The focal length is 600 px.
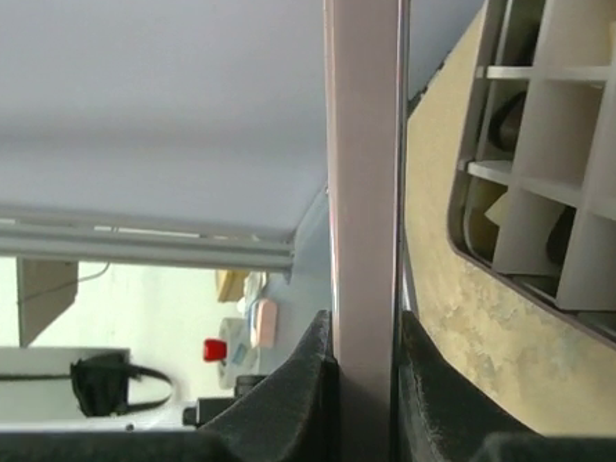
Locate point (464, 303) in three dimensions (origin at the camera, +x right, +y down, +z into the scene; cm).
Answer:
(10.2, 4.7, 38.2)

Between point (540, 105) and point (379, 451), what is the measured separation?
0.187 metres

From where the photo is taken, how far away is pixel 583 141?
0.246 meters

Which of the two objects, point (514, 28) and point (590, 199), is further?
point (514, 28)

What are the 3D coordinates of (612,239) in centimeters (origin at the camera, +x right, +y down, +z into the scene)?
(11.4, 0.3, 21.4)

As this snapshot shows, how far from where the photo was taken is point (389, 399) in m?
0.105

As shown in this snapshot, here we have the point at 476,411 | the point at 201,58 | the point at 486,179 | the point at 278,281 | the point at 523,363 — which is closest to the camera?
the point at 476,411

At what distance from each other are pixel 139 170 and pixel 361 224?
0.581 m

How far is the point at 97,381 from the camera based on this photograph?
254.8cm

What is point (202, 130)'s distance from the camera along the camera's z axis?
588 mm

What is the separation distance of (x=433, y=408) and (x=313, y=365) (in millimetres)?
26

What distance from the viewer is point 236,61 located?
507mm

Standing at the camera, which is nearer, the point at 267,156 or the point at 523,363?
the point at 523,363

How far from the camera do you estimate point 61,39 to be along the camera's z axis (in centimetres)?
48.1

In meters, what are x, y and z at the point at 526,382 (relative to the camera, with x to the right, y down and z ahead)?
(0.119, 0.083, 0.313)

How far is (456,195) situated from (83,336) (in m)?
2.551

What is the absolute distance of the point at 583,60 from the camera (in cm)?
23.6

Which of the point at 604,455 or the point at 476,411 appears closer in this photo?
the point at 604,455

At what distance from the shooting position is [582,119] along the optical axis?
9.66 inches

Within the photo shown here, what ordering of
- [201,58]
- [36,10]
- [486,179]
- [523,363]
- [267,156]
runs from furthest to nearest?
[267,156]
[201,58]
[36,10]
[523,363]
[486,179]

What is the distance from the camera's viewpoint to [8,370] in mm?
2605

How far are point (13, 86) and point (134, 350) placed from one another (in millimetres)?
2243

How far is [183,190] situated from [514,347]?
1.475ft
